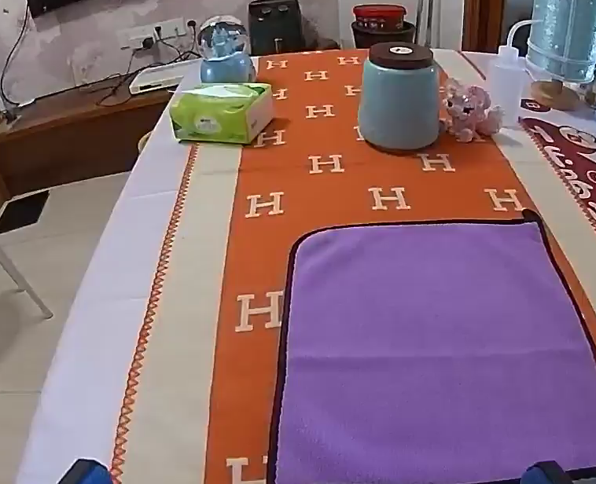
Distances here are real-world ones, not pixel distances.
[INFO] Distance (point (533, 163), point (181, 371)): 55 cm
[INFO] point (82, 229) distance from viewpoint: 193 cm
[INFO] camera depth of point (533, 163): 64 cm
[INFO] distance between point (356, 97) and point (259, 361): 56 cm
